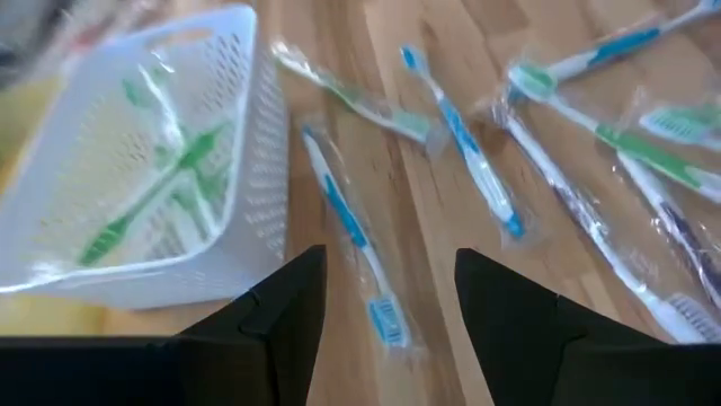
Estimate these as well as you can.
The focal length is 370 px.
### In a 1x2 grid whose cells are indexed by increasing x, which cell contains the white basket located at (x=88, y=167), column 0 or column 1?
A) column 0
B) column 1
A

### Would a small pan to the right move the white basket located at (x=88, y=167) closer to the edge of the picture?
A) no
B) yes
B

